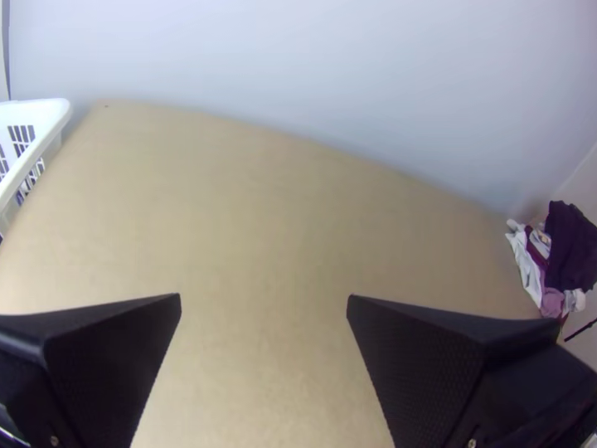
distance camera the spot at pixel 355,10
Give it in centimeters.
41.4 centimeters

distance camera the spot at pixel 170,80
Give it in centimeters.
48.2 centimeters

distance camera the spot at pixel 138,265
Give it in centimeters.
24.0 centimeters

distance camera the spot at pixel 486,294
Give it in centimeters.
44.4 centimeters

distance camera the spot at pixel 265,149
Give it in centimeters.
43.1 centimeters

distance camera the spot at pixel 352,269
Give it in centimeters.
34.6 centimeters

